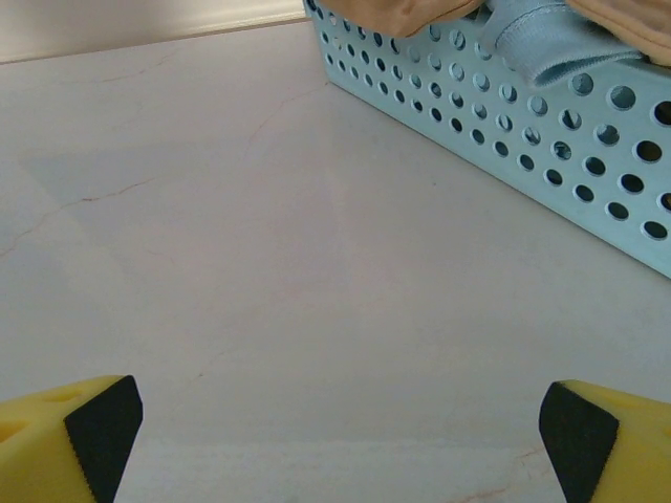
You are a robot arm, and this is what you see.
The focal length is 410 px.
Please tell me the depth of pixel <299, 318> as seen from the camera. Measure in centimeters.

around 18.7 cm

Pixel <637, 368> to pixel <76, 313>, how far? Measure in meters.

around 0.250 m

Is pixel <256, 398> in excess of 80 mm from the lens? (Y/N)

Y

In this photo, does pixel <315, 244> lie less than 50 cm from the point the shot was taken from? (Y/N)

Y

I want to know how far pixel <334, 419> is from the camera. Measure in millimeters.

around 156 mm

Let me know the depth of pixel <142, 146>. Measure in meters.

around 0.297 m

